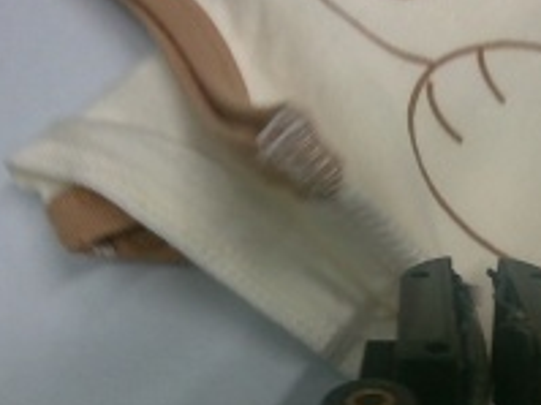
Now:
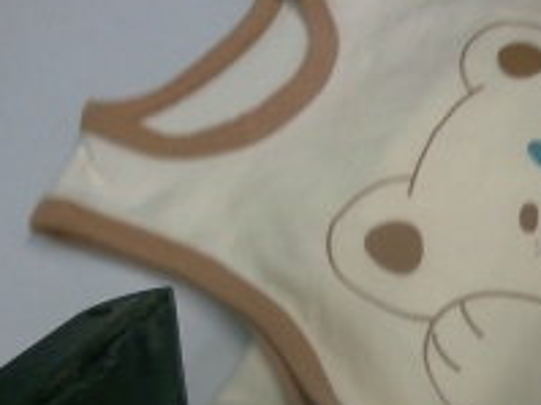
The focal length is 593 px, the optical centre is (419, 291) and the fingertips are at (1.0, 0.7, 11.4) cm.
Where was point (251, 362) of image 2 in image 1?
[142, 73]
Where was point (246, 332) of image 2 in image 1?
[142, 33]
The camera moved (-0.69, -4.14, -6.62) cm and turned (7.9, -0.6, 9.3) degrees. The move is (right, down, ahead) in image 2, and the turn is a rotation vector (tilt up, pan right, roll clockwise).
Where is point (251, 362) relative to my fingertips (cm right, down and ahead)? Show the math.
Match in image 1: (142, 73)
Lens distortion: small
With the camera's turn undone = (142, 73) rotated by (-7.9, 0.6, -9.3) degrees = (135, 207)
Parallax in y = 207 - 362 = -155 px
Pixels from centre = 207 - 291 = -84 px
Depth = (focal length · move down - pixels from centre · move ahead) / parallax = (593 · (-4.14) - (-84) · (-6.62)) / (-155) = (-2455.02 - 556.08) / (-155) = -3011.1 / (-155) = 19.4 cm
Right of the camera = (x - centre x) · depth / focal length = (251 - 419) · 19.4 / 593 = -5.5 cm
Down from the camera = (y - centre y) · depth / focal length = (362 - 291) · 19.4 / 593 = 2.3 cm
Offset = (right, down, depth) - fingertips = (-5.5, 2.3, 19.4) - (1.0, 0.7, 11.4) = (-6.5, 1.6, 8.0) cm
Would the fingertips close on that exact spot? no
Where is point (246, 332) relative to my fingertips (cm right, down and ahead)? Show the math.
Match in image 1: (142, 33)
Lens distortion: small
With the camera's turn undone = (142, 33) rotated by (-7.9, 0.6, -9.3) degrees = (131, 170)
Parallax in y = 170 - 332 = -162 px
Pixels from centre = 170 - 291 = -121 px
Depth = (focal length · move down - pixels from centre · move ahead) / parallax = (593 · (-4.14) - (-121) · (-6.62)) / (-162) = (-2455.02 - 801.02) / (-162) = -3256.04 / (-162) = 20.1 cm
Right of the camera = (x - centre x) · depth / focal length = (246 - 419) · 20.1 / 593 = -5.9 cm
Down from the camera = (y - centre y) · depth / focal length = (332 - 291) · 20.1 / 593 = 1.4 cm
Offset = (right, down, depth) - fingertips = (-5.9, 1.4, 20.1) - (1.0, 0.7, 11.4) = (-6.9, 0.7, 8.7) cm
Would the fingertips close on that exact spot? no
